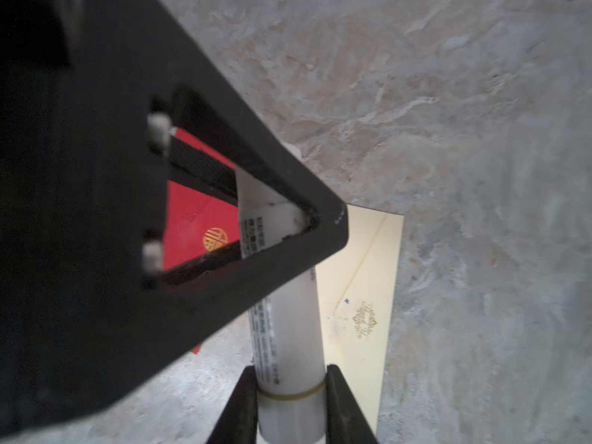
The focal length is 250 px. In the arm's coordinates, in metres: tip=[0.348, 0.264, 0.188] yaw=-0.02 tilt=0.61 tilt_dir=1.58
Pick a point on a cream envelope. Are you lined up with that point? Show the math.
Cream envelope: at (356, 275)
Spot straight below the gripper: (283, 380)
Error right in the picture ≈ 0.074 m
Error up in the picture ≈ 0.036 m
Picture right, in the arm's axes = (cos(yaw), sin(yaw)) = (cos(-0.02), sin(-0.02)) = (1.000, -0.020)
Picture up, in the arm's axes = (-sin(yaw), cos(yaw)) = (0.020, 1.000)
Move = error right × picture right + error up × picture up = 0.074 × (1.000, -0.020) + 0.036 × (0.020, 1.000) = (0.075, 0.035) m
Goal = tip + move = (0.348, 0.264) + (0.075, 0.035) = (0.423, 0.299) m
Distance to move = √(0.075² + 0.035²) = 0.083 m
Lined up (within 0.02 m)? 0.083 ≥ 0.02, so no
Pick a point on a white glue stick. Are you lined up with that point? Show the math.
White glue stick: at (284, 317)
Spot straight below the gripper: (283, 380)
Error right in the picture ≈ 0.002 m
Error up in the picture ≈ 0.024 m
Picture right, in the arm's axes = (cos(yaw), sin(yaw)) = (cos(-0.02), sin(-0.02)) = (1.000, -0.020)
Picture up, in the arm's axes = (-sin(yaw), cos(yaw)) = (0.020, 1.000)
Move = error right × picture right + error up × picture up = 0.002 × (1.000, -0.020) + 0.024 × (0.020, 1.000) = (0.002, 0.024) m
Goal = tip + move = (0.348, 0.264) + (0.002, 0.024) = (0.350, 0.288) m
Distance to move = √(0.002² + 0.024²) = 0.024 m
Lined up (within 0.02 m)? 0.024 ≥ 0.02, so no
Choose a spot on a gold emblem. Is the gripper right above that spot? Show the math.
Gold emblem: at (364, 318)
Spot straight below the gripper: (283, 380)
Error right in the picture ≈ 0.081 m
Error up in the picture ≈ -0.005 m, ignoring height (the point only appears above the landing spot because of the viewpoint)
Picture right, in the arm's axes = (cos(yaw), sin(yaw)) = (cos(-0.02), sin(-0.02)) = (1.000, -0.020)
Picture up, in the arm's axes = (-sin(yaw), cos(yaw)) = (0.020, 1.000)
Move = error right × picture right + error up × picture up = 0.081 × (1.000, -0.020) + (-0.005) × (0.020, 1.000) = (0.081, -0.007) m
Goal = tip + move = (0.348, 0.264) + (0.081, -0.007) = (0.429, 0.257) m
Distance to move = √(0.081² + (-0.007)²) = 0.081 m
Lined up (within 0.02 m)? 0.081 ≥ 0.02, so no
